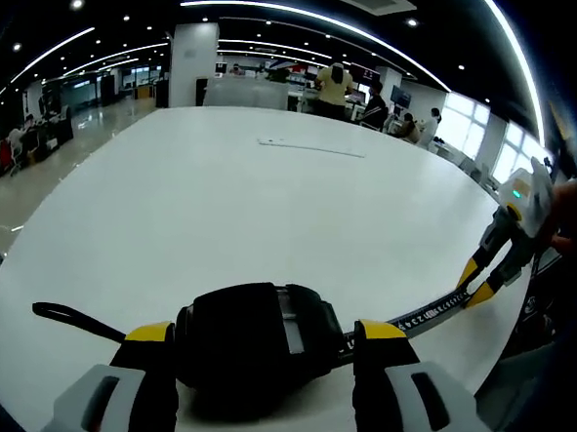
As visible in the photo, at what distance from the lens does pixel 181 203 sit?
239mm

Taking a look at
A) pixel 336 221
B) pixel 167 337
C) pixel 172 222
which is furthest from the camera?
pixel 336 221

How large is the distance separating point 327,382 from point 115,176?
0.418m

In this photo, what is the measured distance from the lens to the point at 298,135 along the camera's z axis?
1.789 ft

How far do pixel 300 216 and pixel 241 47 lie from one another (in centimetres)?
661.4

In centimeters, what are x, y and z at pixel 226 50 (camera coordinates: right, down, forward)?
(-164.5, -478.0, 430.6)

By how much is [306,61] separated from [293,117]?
592.2 cm

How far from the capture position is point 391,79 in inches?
192.38

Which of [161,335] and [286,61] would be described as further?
[286,61]

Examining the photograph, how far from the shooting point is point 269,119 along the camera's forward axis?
0.662 m

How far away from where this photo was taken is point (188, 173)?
11.85 inches

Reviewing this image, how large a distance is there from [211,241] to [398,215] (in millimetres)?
280

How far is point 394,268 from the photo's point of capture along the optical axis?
211 mm

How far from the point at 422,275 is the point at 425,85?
7.194 m

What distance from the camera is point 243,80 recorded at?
95.9 centimetres

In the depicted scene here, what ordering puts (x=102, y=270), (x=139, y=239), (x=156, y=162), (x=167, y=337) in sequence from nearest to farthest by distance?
(x=167, y=337) < (x=102, y=270) < (x=139, y=239) < (x=156, y=162)

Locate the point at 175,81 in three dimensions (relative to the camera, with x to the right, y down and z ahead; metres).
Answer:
(-2.515, -3.135, 3.469)

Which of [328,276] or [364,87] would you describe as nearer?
[328,276]

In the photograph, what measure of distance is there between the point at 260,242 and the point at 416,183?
0.436 meters

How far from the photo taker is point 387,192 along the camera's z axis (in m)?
0.360

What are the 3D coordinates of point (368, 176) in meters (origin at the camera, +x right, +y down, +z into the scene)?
(0.168, -0.084, 0.404)

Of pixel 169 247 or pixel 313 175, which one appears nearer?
pixel 169 247

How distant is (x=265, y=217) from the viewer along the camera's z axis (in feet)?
0.799
